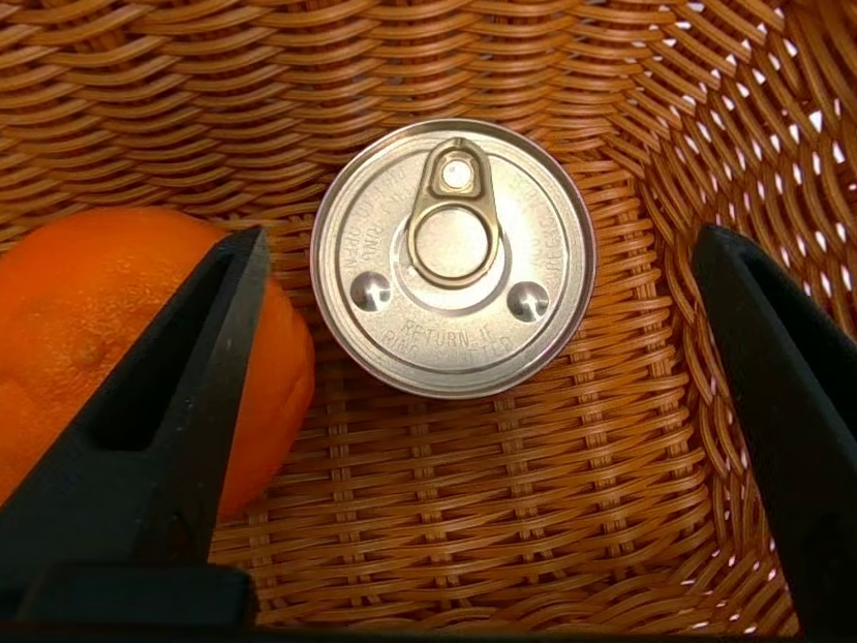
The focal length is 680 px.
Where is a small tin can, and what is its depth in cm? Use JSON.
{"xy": [453, 256], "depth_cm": 17.3}
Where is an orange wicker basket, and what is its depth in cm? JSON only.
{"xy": [169, 57], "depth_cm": 16.2}
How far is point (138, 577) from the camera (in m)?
0.062
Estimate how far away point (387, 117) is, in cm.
19.4
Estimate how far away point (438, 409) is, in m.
0.199
